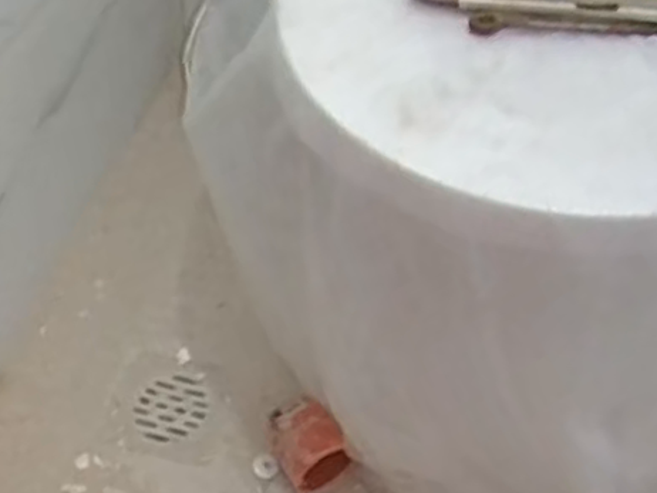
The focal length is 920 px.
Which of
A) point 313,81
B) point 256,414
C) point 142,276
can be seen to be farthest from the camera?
point 142,276

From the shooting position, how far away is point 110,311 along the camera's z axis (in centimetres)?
91.8

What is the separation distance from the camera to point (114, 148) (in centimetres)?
102.8

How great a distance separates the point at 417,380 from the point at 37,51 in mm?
454

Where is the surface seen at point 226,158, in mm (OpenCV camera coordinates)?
(-71, -61, 643)

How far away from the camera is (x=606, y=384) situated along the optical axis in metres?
0.533

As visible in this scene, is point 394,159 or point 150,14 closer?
point 394,159

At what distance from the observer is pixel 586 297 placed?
47.8 cm

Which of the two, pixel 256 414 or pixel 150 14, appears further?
pixel 150 14

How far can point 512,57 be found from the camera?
0.521m

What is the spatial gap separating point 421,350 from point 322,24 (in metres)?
0.204

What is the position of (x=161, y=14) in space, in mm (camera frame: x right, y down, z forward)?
(-195, -271, 1083)

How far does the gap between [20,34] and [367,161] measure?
0.423m

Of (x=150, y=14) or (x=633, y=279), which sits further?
(x=150, y=14)

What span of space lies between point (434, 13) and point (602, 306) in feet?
0.656

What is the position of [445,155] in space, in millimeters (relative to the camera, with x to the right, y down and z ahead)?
(60, -46, 466)

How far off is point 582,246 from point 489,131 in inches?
3.05

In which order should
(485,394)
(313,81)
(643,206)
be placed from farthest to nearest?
(485,394)
(313,81)
(643,206)

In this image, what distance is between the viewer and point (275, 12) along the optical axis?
541 mm

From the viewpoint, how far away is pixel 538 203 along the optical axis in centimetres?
44.9

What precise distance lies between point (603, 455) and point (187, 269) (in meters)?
0.499

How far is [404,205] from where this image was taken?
47.5 centimetres

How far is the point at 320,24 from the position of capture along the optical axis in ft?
1.751
